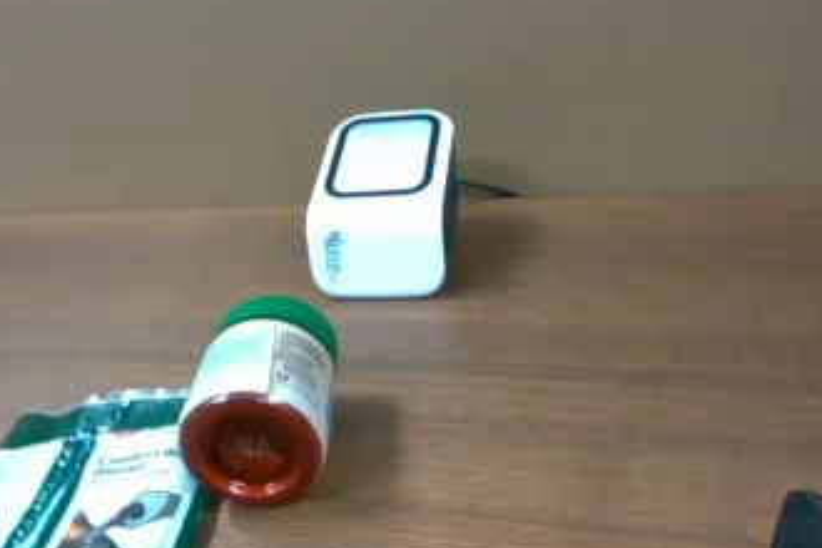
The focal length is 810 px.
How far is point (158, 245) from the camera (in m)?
0.66
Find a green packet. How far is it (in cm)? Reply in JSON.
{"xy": [98, 499], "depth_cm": 36.0}
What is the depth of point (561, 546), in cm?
31.9
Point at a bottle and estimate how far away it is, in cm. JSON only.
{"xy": [257, 409], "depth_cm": 33.6}
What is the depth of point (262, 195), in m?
0.70
